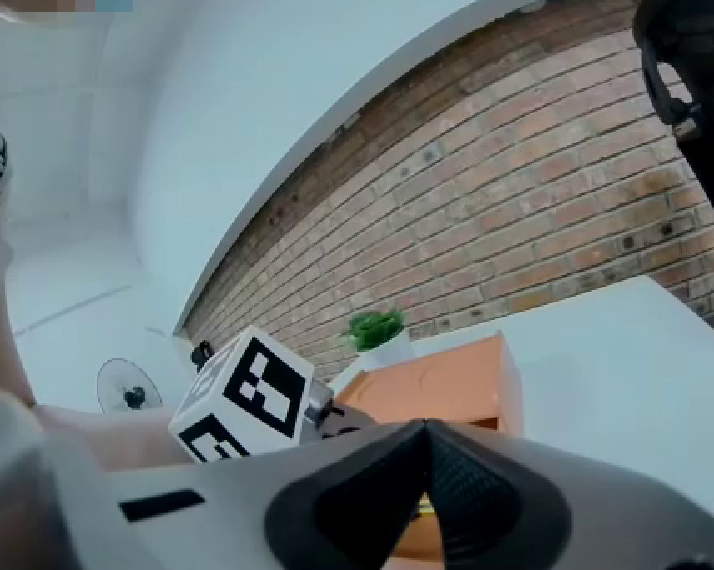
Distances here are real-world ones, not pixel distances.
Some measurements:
Estimate the distance that separates the spot at pixel 583,195 and the spot at pixel 544,170.
About 11.4 cm
what is distance of the spot at pixel 232,304 to the camera
About 165.8 cm
what is distance of the spot at pixel 583,195 to the camera
About 43.1 cm
Which has the lower depth value, the spot at pixel 306,195 or the spot at pixel 544,170?
The spot at pixel 544,170
How far back from the lens is the spot at pixel 301,324?
About 123.9 cm
depth of the spot at pixel 571,139
About 41.2 cm
So how far away from us is the spot at pixel 641,257 in this picture?
About 36.5 cm
I need the actual distance from the spot at pixel 571,139 to the spot at pixel 306,195, not the on-screen one.
About 89.0 cm
